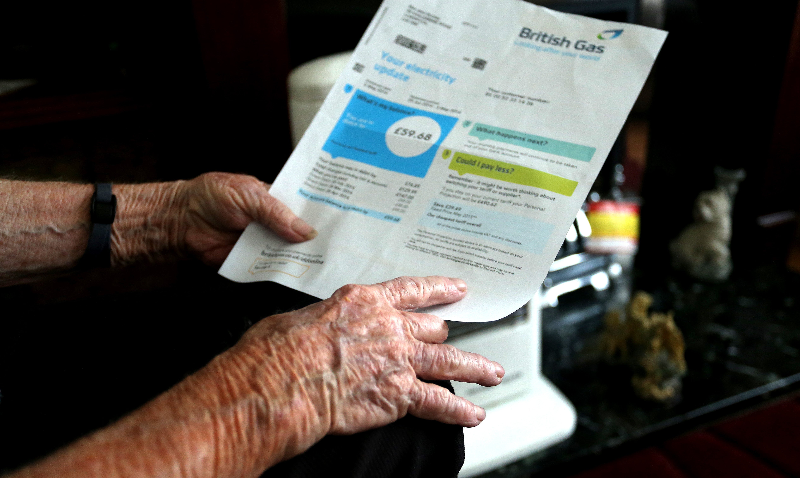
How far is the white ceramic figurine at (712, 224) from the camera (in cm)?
146.4
